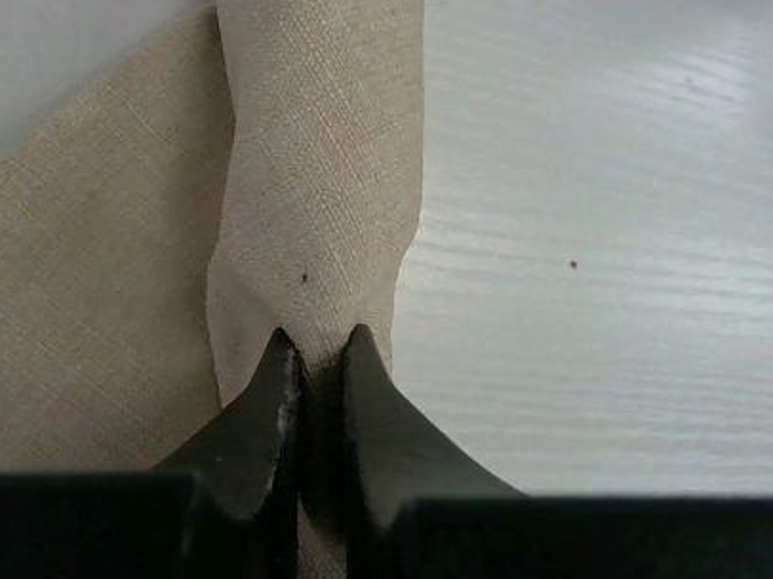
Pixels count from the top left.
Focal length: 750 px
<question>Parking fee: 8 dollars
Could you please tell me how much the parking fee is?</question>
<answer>The parking fee is 8 dollars.</answer>
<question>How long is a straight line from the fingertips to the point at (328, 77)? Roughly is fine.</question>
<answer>53 millimetres</answer>
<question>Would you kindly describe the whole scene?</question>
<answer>A dark two-fingered gripper reaches in from the bottom and pinches a piece of beige woven cloth. Part of the cloth is folded or bunched up through the middle, and more of it spreads out to the left. Beneath it is a white, lightly grained surface with a tiny dark speck on the right.</answer>
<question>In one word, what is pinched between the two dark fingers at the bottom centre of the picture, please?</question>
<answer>Fabric</answer>
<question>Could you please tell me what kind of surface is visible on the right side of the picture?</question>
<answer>It is a white surface with a faint wood-grain-like texture.</answer>
